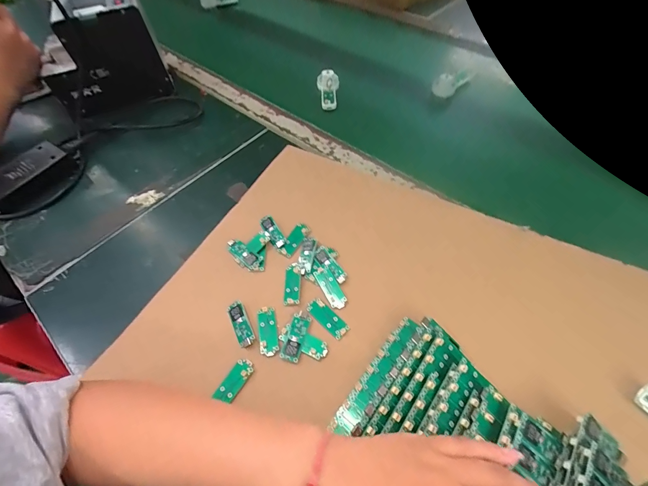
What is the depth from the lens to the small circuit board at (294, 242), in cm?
39.7
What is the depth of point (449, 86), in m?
0.571
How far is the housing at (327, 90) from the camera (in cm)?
57.7
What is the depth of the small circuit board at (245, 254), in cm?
38.6
